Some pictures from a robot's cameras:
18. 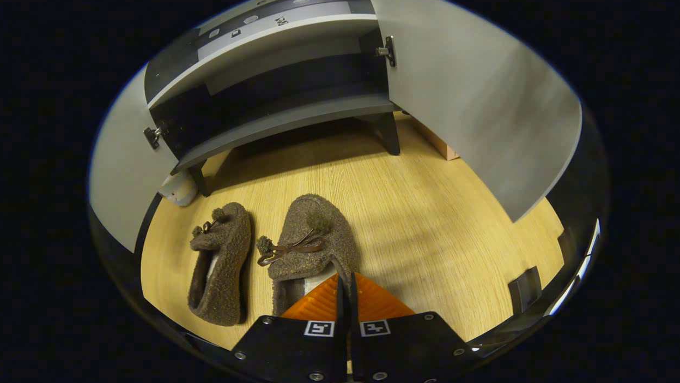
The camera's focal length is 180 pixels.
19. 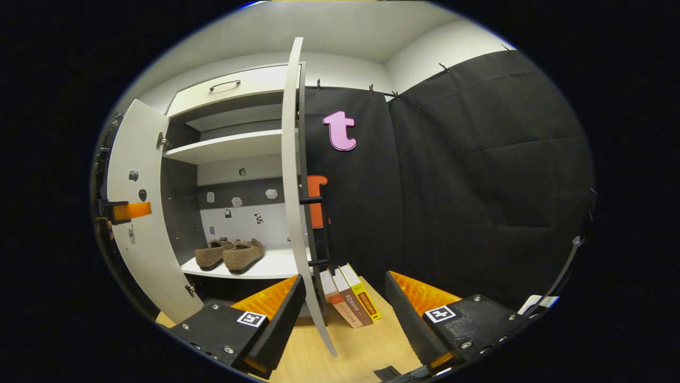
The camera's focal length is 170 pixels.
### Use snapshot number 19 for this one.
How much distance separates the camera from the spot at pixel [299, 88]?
About 41.1 cm.

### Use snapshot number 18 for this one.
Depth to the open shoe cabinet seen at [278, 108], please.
About 32.1 cm.

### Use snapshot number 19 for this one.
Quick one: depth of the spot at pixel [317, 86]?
About 86.1 cm.

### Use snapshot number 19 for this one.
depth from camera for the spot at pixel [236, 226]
About 65.2 cm.

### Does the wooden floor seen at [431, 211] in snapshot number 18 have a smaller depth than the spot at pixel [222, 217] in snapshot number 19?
Yes.

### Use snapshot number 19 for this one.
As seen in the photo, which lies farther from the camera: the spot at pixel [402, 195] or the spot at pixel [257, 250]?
The spot at pixel [402, 195].

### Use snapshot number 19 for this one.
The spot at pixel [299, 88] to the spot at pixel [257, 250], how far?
About 63.7 cm.

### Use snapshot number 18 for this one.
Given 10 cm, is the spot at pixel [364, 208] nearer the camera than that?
No.

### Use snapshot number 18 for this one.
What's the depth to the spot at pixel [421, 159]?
About 34.0 cm.

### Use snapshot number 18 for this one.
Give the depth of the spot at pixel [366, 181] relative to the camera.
About 32.0 cm.

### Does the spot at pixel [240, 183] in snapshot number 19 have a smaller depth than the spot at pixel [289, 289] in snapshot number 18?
No.

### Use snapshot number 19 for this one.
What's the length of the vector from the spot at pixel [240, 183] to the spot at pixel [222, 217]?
About 20.2 cm.

